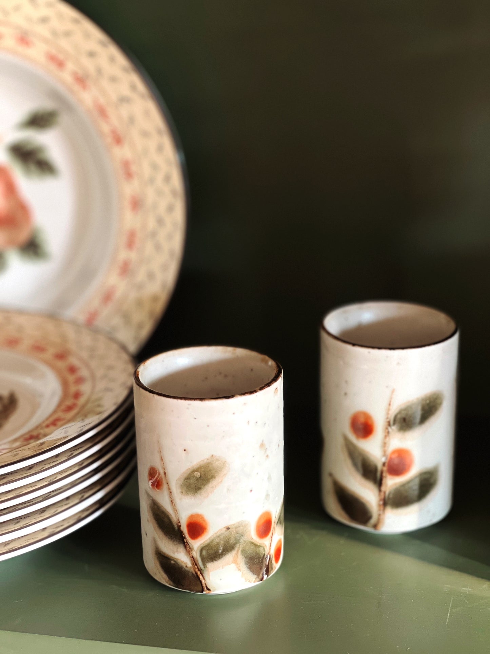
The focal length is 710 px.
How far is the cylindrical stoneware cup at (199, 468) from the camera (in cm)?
43.1
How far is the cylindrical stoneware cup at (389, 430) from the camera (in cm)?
48.4
